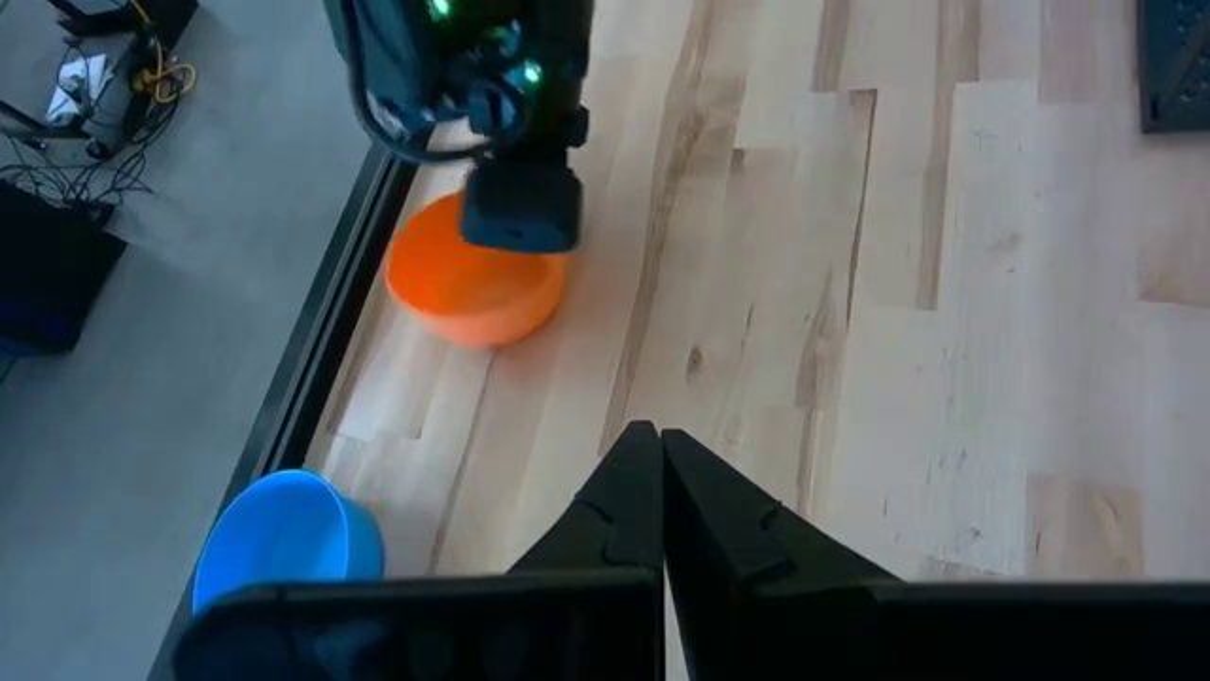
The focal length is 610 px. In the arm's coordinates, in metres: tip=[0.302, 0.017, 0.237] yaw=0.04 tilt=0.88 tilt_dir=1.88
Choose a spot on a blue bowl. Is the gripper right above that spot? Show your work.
Blue bowl: pixel (292, 536)
Where the gripper would land: (778, 595)
Gap right in the picture ≈ -0.317 m
Gap up in the picture ≈ 0.048 m
Picture right, in the arm's axes = (cos(yaw), sin(yaw)) = (cos(0.04), sin(0.04)) = (0.999, 0.040)
Picture up, in the arm's axes = (-sin(yaw), cos(yaw)) = (-0.040, 0.999)
Move = gap right * picture right + gap up * picture up = -0.317 * (0.999, 0.040) + 0.048 * (-0.040, 0.999) = (-0.319, 0.035) m
New position = tip + move = (0.302, 0.017) + (-0.319, 0.035) = (-0.017, 0.052) m
Distance to move = sqrt((-0.319)^2 + 0.035^2) = 0.321 m
Lined up (within 0.02 m)? 0.321 >= 0.02, so no
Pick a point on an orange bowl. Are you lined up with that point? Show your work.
Orange bowl: pixel (481, 292)
Where the gripper would land: (778, 595)
Gap right in the picture ≈ -0.184 m
Gap up in the picture ≈ 0.212 m
Picture right, in the arm's axes = (cos(yaw), sin(yaw)) = (cos(0.04), sin(0.04)) = (0.999, 0.040)
Picture up, in the arm's axes = (-sin(yaw), cos(yaw)) = (-0.040, 0.999)
Move = gap right * picture right + gap up * picture up = -0.184 * (0.999, 0.040) + 0.212 * (-0.040, 0.999) = (-0.192, 0.204) m
New position = tip + move = (0.302, 0.017) + (-0.192, 0.204) = (0.110, 0.221) m
Distance to move = sqrt((-0.192)^2 + 0.204^2) = 0.280 m
Lined up (within 0.02 m)? 0.280 >= 0.02, so no
